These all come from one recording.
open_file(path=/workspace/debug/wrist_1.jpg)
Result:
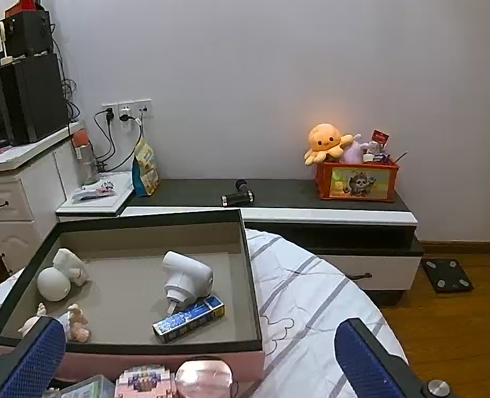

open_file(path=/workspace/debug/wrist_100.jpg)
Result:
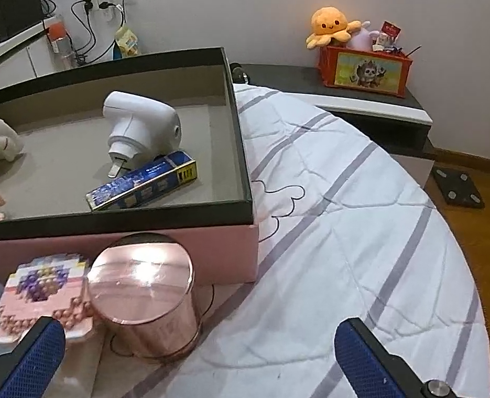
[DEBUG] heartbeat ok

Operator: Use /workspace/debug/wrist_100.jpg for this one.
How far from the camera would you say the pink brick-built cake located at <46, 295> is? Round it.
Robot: The z-distance from the camera to the pink brick-built cake located at <46, 295> is 12 cm.
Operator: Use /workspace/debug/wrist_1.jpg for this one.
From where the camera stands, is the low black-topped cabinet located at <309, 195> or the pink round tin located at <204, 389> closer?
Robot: Comparing how far the low black-topped cabinet located at <309, 195> and the pink round tin located at <204, 389> are from the camera, the nearer is the pink round tin.
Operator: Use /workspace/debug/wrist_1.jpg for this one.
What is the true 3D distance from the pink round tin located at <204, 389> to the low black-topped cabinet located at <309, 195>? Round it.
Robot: Between the pink round tin located at <204, 389> and the low black-topped cabinet located at <309, 195>, the distance is 115 cm.
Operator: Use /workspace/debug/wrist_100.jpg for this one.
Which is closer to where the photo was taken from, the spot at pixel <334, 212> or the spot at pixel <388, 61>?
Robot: Of the spot at pixel <334, 212> and the spot at pixel <388, 61>, the one in front from the camera's view is the spot at pixel <334, 212>.
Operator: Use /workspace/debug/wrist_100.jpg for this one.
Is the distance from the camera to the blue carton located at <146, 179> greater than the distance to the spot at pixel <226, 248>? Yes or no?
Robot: Yes.
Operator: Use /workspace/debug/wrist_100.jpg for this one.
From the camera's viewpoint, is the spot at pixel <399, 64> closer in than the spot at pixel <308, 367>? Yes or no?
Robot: No.
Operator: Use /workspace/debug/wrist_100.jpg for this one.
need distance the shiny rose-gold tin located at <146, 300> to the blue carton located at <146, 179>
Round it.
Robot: In the real scene, the shiny rose-gold tin located at <146, 300> and the blue carton located at <146, 179> are separated by 11 cm, point to point.
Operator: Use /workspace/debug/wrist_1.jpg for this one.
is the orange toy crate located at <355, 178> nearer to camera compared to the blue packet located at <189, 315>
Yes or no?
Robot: No.
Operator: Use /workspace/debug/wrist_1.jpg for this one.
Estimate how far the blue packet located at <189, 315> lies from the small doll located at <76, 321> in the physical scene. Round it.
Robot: The real-world distance between the small doll located at <76, 321> and the blue packet located at <189, 315> is approximately 12 cm.
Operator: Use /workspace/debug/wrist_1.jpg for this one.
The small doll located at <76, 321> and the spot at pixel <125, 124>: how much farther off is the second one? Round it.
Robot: The range offset of the spot at pixel <125, 124> beyond the small doll located at <76, 321> is 110 cm.
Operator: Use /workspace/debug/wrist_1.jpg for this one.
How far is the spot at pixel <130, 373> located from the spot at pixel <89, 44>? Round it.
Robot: The real-world distance between the spot at pixel <130, 373> and the spot at pixel <89, 44> is approximately 145 cm.
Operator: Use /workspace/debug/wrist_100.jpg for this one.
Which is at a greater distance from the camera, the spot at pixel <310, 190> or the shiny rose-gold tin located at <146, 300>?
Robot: Ranking the spot at pixel <310, 190> and the shiny rose-gold tin located at <146, 300> by depth, the farther comes out as the spot at pixel <310, 190>.
